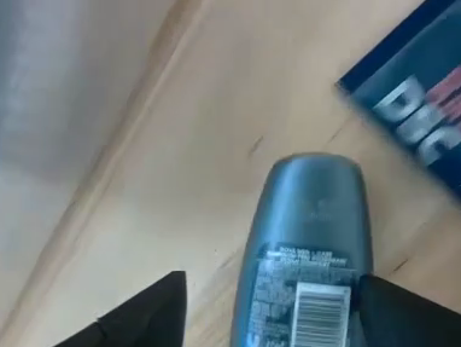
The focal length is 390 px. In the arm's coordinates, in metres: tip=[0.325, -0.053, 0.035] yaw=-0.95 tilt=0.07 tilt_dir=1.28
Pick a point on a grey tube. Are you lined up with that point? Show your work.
Grey tube: at (303, 284)
Going straight down, the gripper lands at: (273, 287)
Offset right in the image ≈ 0.008 m
Offset up in the image ≈ 0.001 m
Image right, in the arm's axes = (cos(yaw), sin(yaw)) = (cos(-0.95), sin(-0.95)) = (0.582, -0.813)
Image up, in the arm's axes = (-sin(yaw), cos(yaw)) = (0.813, 0.582)
Move = offset right × image right + offset up × image up = 0.008 × (0.582, -0.813) + 0.001 × (0.813, 0.582) = (0.005, -0.006) m
New position = tip + move = (0.325, -0.053) + (0.005, -0.006) = (0.330, -0.059) m
Length of the move = √(0.005² + (-0.006)²) = 0.008 m
Lined up (within 0.02 m)? 0.008 < 0.02, so yes
